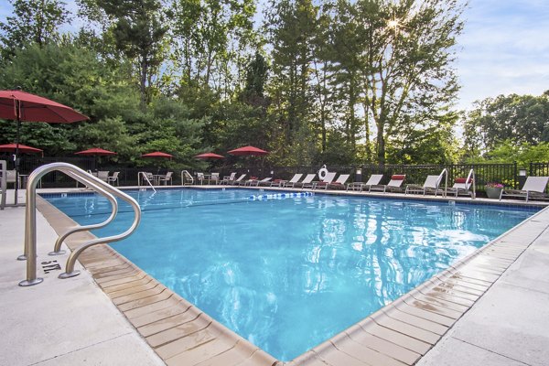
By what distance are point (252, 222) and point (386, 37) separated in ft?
56.2

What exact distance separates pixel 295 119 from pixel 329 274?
18.9 metres

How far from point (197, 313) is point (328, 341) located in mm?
854

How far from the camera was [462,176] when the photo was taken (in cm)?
1373

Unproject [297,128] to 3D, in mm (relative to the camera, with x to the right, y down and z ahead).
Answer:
(1646, -3840, 20547)

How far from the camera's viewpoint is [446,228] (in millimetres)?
6359

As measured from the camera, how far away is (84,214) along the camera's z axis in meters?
7.82

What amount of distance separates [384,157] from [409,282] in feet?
55.5

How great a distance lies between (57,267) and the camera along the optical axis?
281 centimetres

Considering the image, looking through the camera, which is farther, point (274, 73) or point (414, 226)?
point (274, 73)

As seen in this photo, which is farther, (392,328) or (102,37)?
(102,37)

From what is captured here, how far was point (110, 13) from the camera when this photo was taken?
21.0 metres

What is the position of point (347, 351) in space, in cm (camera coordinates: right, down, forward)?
(38, 88, 152)

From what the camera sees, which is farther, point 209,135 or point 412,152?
point 209,135

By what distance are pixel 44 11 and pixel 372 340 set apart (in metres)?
32.6

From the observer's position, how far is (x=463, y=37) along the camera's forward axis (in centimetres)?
1741

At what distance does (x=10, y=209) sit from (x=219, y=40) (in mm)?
22980

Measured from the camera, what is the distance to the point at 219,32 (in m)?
25.5

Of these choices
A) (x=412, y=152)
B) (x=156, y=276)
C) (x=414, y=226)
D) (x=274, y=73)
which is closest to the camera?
(x=156, y=276)

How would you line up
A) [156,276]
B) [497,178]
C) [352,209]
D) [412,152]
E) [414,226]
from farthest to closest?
[412,152] > [497,178] > [352,209] > [414,226] > [156,276]

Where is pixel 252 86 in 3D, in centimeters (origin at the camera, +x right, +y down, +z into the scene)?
(-167, -749, 2261)

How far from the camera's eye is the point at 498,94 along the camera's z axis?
3666cm

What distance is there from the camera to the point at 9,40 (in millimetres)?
22453
